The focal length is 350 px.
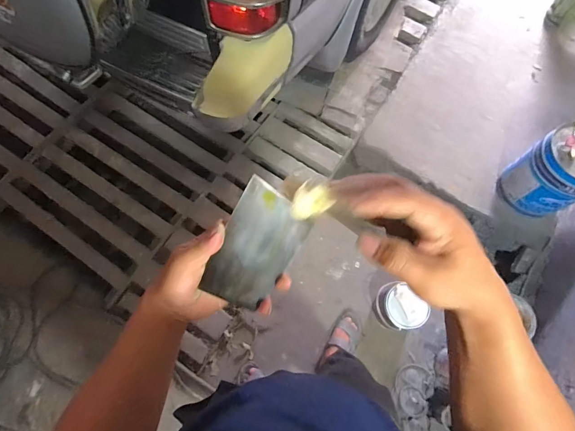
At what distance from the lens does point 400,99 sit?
71.10 inches

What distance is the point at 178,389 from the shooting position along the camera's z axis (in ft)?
4.410

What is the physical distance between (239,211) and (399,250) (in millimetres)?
152

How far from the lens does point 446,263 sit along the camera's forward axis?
24.8 centimetres

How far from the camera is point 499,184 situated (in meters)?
1.697

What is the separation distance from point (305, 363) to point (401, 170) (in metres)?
0.965

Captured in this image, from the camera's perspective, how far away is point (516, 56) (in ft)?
6.886

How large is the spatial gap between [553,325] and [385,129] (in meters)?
1.063

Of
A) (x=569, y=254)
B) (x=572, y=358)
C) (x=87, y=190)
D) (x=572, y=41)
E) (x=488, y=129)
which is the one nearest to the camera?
(x=572, y=358)

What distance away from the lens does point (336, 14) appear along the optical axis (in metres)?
1.244

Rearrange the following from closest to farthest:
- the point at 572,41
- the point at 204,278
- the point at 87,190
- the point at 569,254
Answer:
the point at 204,278 < the point at 569,254 < the point at 87,190 < the point at 572,41

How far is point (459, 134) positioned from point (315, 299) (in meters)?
1.165

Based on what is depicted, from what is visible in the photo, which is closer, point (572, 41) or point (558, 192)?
point (558, 192)

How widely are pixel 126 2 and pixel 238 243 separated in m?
0.688

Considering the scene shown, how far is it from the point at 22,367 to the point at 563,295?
2.101 m

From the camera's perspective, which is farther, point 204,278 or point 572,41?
point 572,41

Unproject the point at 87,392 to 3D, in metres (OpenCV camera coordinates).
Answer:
(-0.205, 0.181, 0.351)

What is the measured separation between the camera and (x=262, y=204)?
32.5 centimetres

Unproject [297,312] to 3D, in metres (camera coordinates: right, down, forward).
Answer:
(0.036, 0.384, 1.384)

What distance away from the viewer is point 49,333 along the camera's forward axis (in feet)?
4.516

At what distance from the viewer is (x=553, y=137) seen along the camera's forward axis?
1.394 m

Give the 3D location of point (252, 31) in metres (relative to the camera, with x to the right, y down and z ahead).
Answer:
(-0.092, -0.477, 0.905)

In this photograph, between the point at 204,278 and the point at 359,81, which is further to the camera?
the point at 359,81
